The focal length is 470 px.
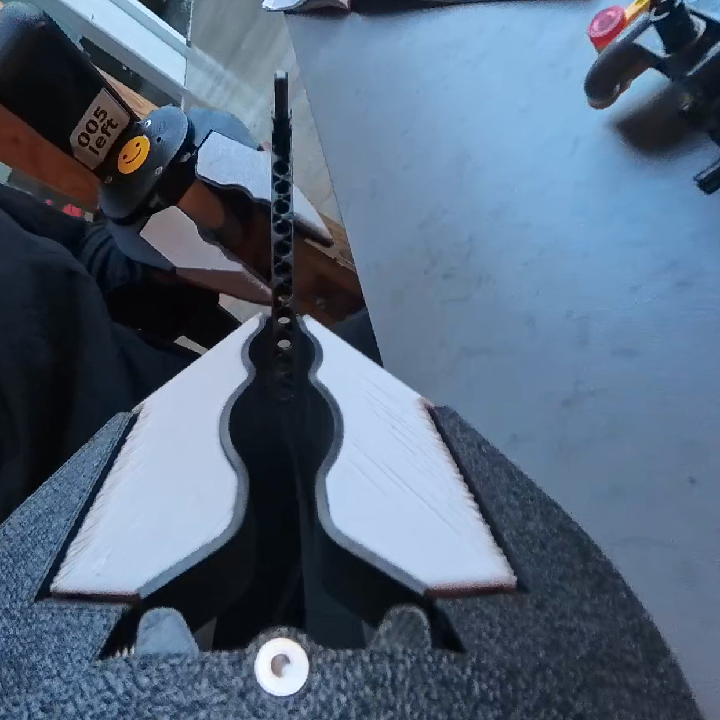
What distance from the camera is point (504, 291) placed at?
0.489 ft

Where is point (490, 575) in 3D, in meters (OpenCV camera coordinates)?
(0.017, 0.030, 0.069)

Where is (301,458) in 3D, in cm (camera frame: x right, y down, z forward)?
(-4.2, 6.5, 29.9)

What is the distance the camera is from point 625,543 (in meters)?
0.107

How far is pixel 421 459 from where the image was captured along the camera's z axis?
8.7cm

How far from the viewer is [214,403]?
0.094 m

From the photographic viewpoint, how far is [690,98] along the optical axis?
4.46 inches

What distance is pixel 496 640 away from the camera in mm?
61

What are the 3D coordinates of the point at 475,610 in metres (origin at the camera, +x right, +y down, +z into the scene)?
(0.014, 0.033, 0.064)

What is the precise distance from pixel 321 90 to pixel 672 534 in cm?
28.6

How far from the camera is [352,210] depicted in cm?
22.0

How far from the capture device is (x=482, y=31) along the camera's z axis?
19.8 centimetres

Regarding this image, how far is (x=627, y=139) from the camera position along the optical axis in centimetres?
14.0
